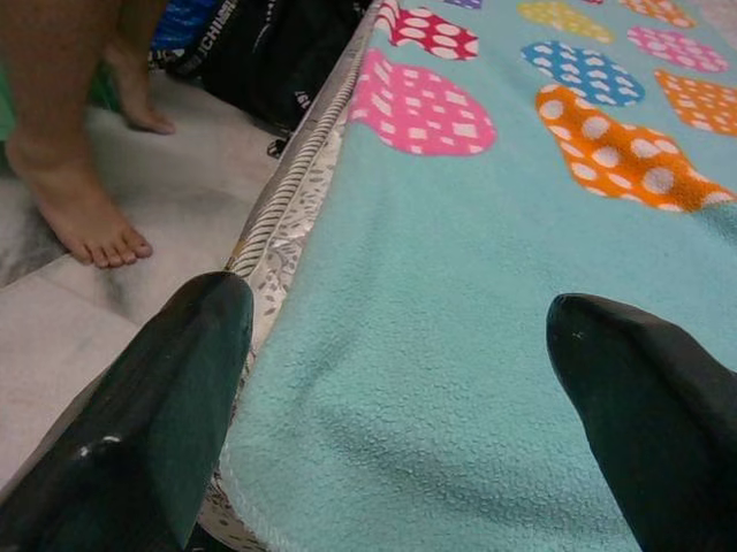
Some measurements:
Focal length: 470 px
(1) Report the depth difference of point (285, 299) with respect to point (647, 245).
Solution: -7.8 centimeters
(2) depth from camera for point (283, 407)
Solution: 16.2 centimeters
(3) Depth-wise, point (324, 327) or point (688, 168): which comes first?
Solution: point (324, 327)
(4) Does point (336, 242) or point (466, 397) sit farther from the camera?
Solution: point (336, 242)
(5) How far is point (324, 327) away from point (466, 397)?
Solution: 6.3 centimeters
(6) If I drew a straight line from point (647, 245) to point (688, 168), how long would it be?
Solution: 8.7 centimeters
